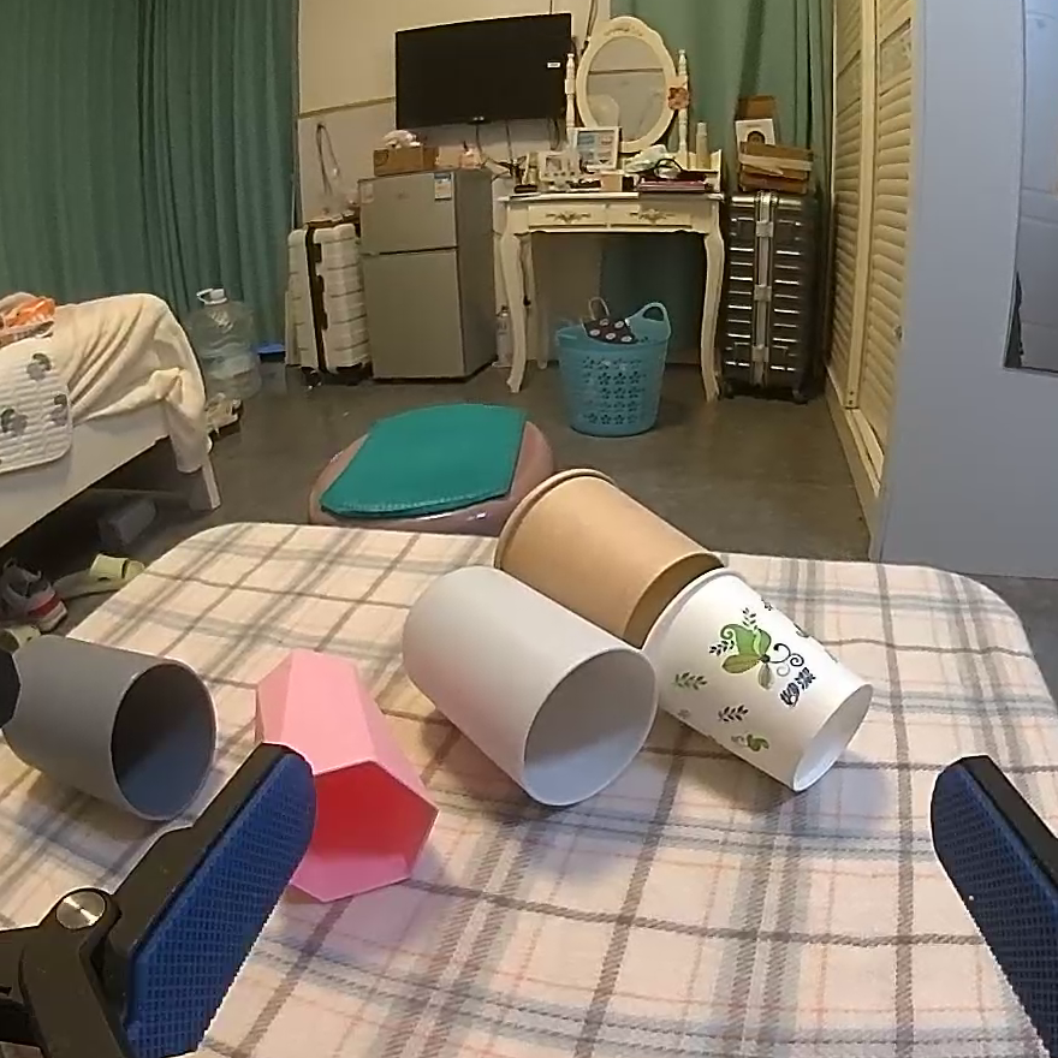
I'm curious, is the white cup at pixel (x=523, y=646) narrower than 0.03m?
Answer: no
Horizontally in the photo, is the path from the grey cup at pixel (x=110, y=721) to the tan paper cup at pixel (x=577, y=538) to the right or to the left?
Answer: right
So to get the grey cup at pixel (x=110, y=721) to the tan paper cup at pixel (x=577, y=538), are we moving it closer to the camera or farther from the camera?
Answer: farther
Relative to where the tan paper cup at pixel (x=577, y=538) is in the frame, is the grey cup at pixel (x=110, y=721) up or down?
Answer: down
